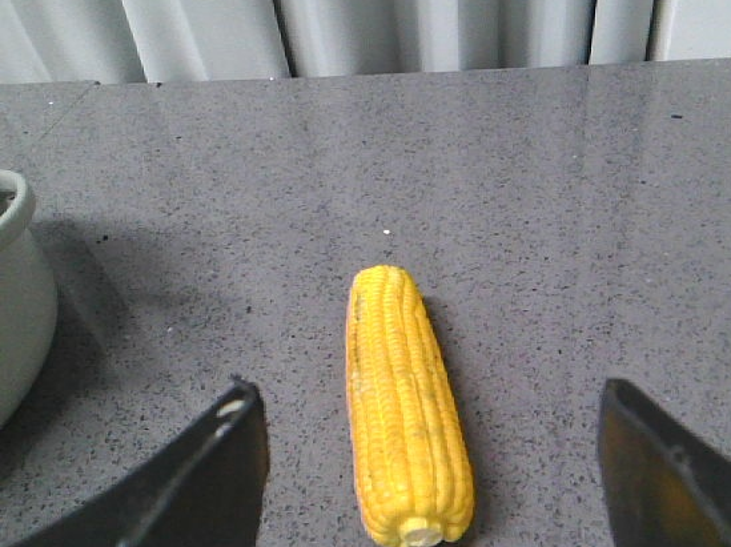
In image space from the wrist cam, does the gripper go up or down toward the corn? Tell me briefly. In the picture, down.
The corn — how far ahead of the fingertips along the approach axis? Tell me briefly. Close to 0.125m.
